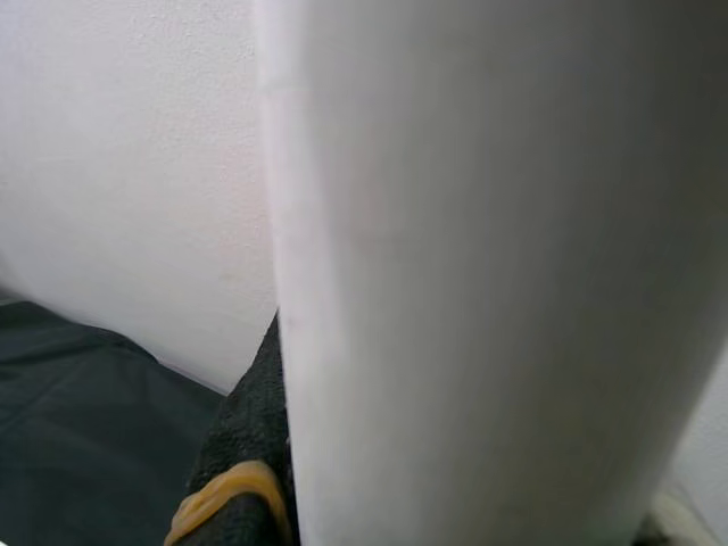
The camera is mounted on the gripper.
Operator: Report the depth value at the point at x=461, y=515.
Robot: From the viewpoint of this photo, the point at x=461, y=515 is 2.4 inches away.
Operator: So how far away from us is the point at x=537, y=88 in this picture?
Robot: The point at x=537, y=88 lies at roughly 1.7 inches from the camera.
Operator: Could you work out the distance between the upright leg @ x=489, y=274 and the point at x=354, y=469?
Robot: The real-world distance between the upright leg @ x=489, y=274 and the point at x=354, y=469 is approximately 1.3 inches.
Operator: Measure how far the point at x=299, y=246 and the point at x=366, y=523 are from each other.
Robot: The straight-line distance between the point at x=299, y=246 and the point at x=366, y=523 is 1.6 inches.
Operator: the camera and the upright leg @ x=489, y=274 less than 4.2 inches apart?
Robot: yes
